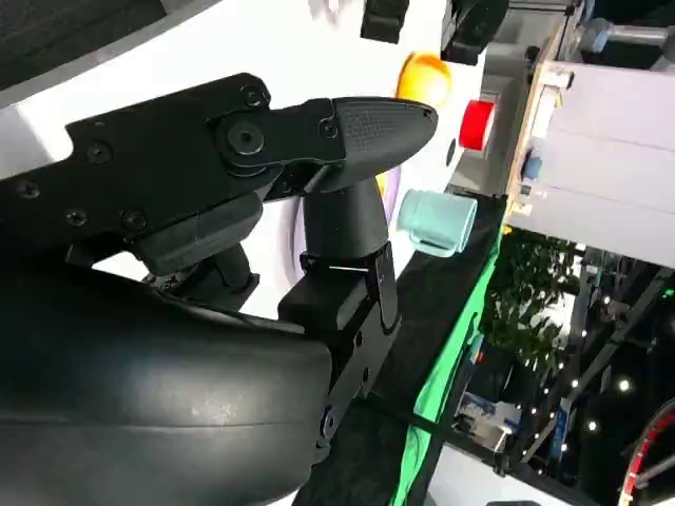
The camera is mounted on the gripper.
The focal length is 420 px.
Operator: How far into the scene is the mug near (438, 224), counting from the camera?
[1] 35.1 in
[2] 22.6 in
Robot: 2
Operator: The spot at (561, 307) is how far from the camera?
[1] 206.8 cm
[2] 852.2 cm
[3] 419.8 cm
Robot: 3
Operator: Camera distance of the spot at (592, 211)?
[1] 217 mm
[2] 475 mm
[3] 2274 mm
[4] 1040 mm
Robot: 3
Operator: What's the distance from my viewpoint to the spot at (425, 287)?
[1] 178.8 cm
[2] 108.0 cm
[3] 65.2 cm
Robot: 2
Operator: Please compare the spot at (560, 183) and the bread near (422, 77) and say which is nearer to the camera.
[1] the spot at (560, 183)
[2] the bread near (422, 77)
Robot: 2
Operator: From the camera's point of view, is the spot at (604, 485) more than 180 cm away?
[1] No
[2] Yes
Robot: 2
